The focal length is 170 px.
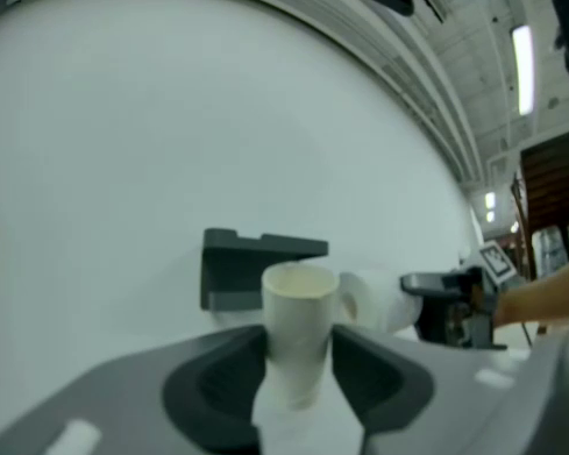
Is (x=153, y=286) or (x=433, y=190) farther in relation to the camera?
(x=433, y=190)

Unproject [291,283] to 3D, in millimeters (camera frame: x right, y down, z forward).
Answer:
(4, 32, 96)

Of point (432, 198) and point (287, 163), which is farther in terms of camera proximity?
point (432, 198)

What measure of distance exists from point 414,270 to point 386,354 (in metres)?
0.65

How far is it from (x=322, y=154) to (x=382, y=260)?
33.2cm

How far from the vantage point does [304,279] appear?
0.10 m

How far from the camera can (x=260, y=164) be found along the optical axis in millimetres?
342

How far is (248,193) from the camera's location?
1.029ft

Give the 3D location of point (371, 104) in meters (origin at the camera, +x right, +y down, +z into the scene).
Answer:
(0.454, -0.673, 0.778)

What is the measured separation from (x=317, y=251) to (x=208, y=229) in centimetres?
13.6

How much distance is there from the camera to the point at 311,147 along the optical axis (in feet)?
1.40

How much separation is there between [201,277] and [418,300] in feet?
1.05

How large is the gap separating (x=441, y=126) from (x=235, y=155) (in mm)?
2876

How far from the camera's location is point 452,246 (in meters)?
0.86

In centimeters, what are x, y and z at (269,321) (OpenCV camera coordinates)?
(-0.8, 4.8, 8.2)

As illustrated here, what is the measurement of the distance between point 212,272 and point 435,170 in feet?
5.49

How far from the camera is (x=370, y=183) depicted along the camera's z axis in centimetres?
51.2

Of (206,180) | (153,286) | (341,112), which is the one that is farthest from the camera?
(341,112)

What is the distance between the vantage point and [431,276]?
18.2cm

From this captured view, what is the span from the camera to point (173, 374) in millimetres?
37

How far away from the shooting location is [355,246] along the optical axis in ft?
1.32

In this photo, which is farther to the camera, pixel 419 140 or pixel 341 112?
pixel 419 140

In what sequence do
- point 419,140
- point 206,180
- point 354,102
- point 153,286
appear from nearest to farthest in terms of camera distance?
point 153,286 < point 206,180 < point 354,102 < point 419,140
